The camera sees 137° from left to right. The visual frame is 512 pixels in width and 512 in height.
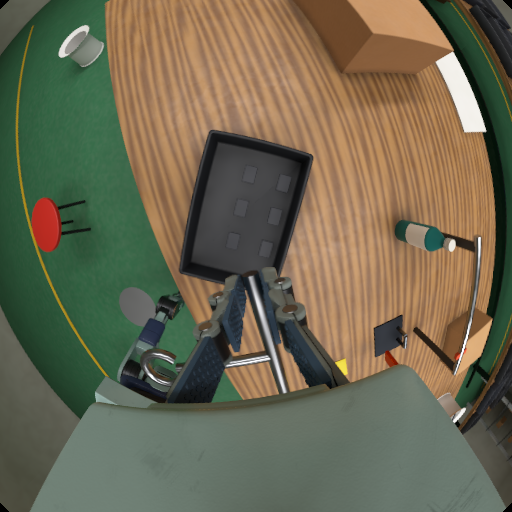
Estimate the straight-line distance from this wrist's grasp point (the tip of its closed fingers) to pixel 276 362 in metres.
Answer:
0.082

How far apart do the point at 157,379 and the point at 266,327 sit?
15.3 cm

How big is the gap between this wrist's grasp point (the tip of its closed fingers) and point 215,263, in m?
0.433

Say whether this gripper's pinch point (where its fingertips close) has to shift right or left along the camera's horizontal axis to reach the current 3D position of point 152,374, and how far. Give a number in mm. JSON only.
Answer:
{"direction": "left", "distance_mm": 119}

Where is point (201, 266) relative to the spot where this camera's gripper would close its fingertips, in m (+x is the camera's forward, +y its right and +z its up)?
(0.410, -0.148, 0.001)

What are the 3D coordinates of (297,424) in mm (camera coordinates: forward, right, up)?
(32, 8, -33)

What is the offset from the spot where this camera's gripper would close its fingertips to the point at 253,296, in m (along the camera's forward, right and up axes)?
(0.005, 0.000, -0.003)

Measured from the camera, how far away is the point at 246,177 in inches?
20.42

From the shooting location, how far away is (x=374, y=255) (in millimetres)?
589

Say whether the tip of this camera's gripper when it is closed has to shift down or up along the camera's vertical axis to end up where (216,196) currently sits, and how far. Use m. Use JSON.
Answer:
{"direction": "up", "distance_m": 0.186}

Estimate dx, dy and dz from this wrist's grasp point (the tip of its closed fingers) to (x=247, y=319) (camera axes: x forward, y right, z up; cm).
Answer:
(47.2, -2.4, -16.6)

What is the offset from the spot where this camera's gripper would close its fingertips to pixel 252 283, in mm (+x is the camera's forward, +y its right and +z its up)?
(2, -1, 8)

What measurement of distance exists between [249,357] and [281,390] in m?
0.062

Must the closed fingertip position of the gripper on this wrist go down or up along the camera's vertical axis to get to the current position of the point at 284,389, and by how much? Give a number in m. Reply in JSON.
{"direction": "down", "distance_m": 0.118}

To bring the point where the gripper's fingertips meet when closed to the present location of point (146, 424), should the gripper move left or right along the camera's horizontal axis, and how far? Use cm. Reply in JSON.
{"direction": "left", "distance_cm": 2.4}

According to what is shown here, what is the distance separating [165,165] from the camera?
517 mm

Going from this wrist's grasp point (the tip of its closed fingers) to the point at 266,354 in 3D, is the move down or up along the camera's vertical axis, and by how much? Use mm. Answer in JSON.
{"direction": "down", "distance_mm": 66}

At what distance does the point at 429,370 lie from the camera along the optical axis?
2.497 ft

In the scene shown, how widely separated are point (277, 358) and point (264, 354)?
1.3 cm

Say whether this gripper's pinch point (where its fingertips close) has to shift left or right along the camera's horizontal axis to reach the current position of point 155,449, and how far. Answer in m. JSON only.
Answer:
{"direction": "left", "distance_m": 0.019}
